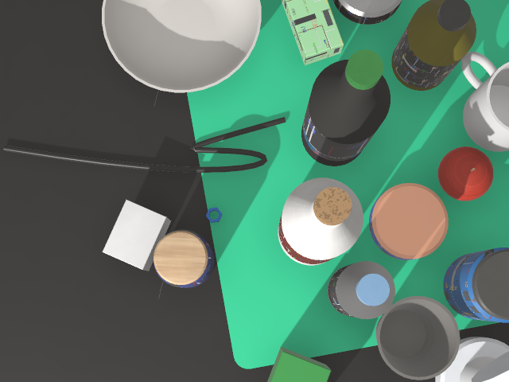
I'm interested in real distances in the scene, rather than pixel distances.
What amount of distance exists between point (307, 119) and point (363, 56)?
18.8cm

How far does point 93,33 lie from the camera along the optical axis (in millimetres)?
1040

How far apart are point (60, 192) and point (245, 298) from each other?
0.246 metres

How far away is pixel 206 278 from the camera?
3.202ft

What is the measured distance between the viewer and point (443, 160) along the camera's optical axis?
984mm

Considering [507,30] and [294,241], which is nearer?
[294,241]

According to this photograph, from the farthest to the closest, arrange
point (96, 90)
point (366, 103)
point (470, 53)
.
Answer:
1. point (96, 90)
2. point (470, 53)
3. point (366, 103)

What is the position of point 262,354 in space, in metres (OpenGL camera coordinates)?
(0.009, -0.184, -0.994)

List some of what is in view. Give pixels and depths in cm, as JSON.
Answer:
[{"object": "bottle", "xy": [345, 108], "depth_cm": 79.7}]

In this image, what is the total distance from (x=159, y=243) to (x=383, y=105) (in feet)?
0.897

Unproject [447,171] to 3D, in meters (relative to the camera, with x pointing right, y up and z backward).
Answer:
(0.212, 0.021, -0.971)

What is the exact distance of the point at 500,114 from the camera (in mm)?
1021

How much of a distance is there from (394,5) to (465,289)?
0.337m

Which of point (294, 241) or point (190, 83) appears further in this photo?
point (190, 83)

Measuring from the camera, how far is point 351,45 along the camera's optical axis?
3.398 feet

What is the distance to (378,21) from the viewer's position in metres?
1.029

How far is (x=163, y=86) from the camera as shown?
3.271 feet

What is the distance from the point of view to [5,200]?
101.7cm
